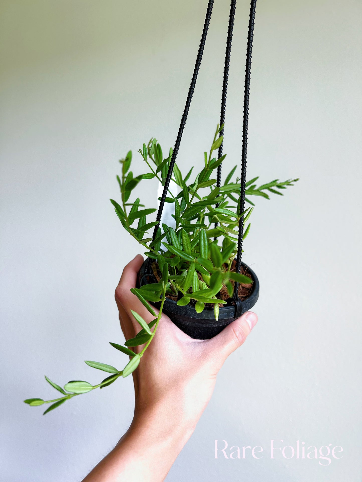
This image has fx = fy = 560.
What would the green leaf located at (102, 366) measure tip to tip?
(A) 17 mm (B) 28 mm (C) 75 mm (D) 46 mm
B
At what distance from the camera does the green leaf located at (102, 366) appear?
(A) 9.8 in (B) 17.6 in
B
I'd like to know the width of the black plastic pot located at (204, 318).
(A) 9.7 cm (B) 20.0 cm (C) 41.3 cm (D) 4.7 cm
A
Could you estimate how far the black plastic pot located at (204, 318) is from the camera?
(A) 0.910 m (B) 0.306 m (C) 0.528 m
C
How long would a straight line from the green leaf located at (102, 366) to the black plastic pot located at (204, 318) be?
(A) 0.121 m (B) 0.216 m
A
